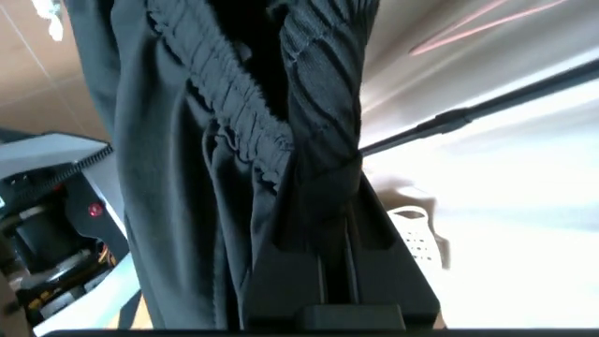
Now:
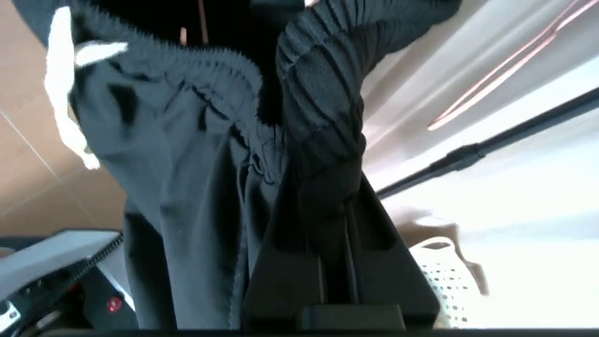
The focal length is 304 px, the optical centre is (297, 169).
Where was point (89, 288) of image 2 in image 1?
[72, 191]
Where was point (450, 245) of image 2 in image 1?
[424, 217]
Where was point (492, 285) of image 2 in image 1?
[455, 261]
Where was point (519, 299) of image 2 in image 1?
[476, 276]
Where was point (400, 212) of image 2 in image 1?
[382, 180]
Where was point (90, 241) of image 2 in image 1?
[77, 146]
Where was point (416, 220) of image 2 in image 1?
[398, 189]
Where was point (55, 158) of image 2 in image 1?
[52, 62]
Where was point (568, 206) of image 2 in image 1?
[541, 195]
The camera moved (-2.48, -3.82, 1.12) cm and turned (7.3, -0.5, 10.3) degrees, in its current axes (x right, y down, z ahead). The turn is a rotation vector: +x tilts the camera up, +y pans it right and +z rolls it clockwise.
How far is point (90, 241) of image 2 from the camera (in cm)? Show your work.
Match in image 1: (77, 146)
Lens distortion: small
With the camera's turn undone = (77, 146) rotated by (-7.3, 0.5, -10.3) degrees = (82, 224)
Parallax in y = 224 − 241 = -17 px
Pixels from centre = 224 − 169 = 55 px
Depth = (focal length × move down − pixels from centre × move ahead) / parallax = (304 × (-3.82) − 55 × 1.12) / (-17) = (-1161.28 − 61.6) / (-17) = -1222.88 / (-17) = 71.9 cm
